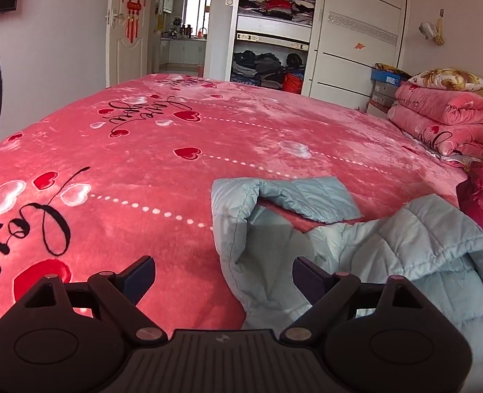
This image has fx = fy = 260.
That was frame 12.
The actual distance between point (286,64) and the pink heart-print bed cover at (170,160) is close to 2.4 m.
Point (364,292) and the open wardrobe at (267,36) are 2.5 m apart.
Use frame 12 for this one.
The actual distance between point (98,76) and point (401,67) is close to 2.9 m.
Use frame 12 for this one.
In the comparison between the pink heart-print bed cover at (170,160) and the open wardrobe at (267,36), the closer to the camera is the pink heart-print bed cover.
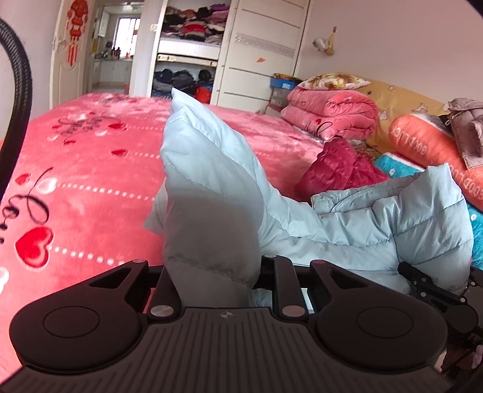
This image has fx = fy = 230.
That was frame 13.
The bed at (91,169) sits 0.4 m from the camera.
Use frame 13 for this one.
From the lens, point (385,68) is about 1.3 m away.
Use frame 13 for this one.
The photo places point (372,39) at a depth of 1.3 m.
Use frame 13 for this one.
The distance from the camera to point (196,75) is 2.4 m.
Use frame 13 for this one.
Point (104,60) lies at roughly 3.1 m from the camera.
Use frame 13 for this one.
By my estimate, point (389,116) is 1.2 m from the camera.
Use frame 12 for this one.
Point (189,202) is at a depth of 0.4 m.
